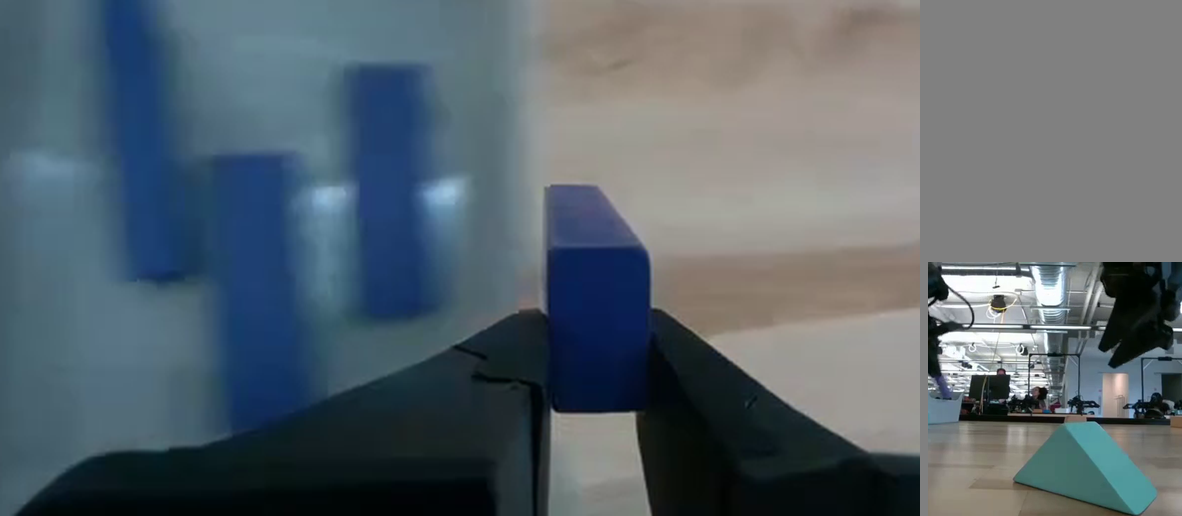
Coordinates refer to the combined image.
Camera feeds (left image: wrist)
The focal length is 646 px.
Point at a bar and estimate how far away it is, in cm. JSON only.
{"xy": [597, 324], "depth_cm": 9.3}
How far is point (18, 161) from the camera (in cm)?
17.5
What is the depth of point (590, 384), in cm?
9.2
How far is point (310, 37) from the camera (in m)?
0.207
